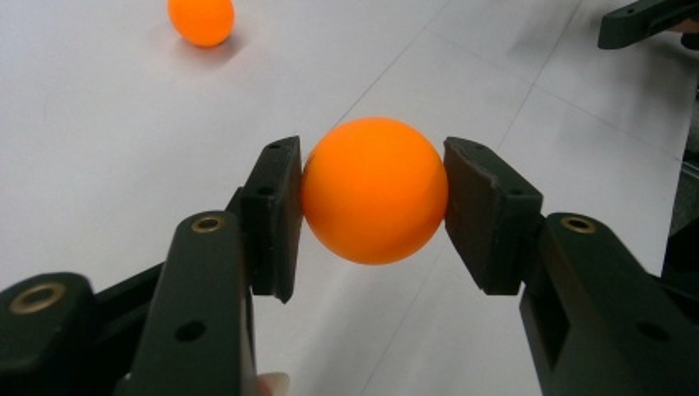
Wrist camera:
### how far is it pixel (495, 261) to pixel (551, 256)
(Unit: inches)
roughly 0.6 inches

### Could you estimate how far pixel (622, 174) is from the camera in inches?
roughly 9.1 inches

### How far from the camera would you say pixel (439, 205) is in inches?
roughly 4.0 inches

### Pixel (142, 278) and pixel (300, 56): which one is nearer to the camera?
pixel (142, 278)

